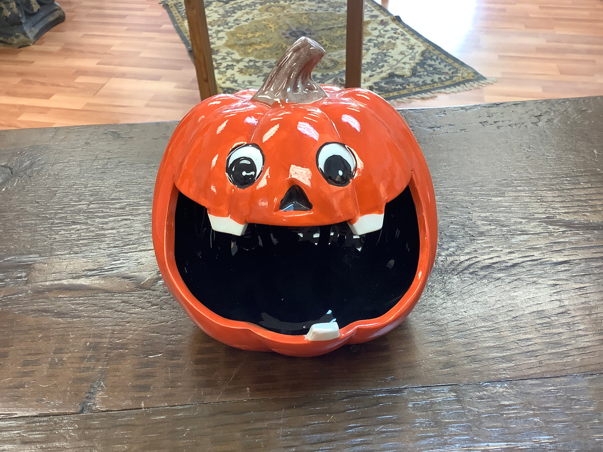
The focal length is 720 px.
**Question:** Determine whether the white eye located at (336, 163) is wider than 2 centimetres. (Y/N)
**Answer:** Y

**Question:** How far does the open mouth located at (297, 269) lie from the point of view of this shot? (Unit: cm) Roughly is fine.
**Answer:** 68 centimetres

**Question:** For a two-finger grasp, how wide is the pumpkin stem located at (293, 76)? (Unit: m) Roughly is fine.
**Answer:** 0.07 metres

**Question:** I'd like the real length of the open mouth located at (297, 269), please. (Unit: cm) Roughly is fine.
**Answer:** 22 centimetres

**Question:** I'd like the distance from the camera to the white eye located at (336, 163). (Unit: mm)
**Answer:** 565 millimetres

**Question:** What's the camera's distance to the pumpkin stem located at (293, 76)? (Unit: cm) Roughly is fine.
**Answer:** 62 centimetres

